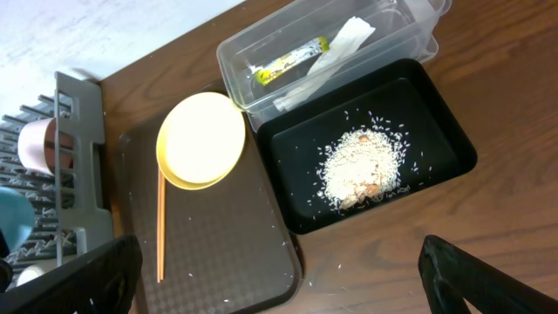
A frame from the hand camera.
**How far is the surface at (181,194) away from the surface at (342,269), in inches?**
12.1

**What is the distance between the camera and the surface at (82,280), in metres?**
0.069

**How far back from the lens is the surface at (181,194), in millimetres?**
522

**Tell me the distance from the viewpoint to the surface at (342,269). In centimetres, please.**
40.7

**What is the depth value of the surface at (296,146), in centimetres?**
47.4

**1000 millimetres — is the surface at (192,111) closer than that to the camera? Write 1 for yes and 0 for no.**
1

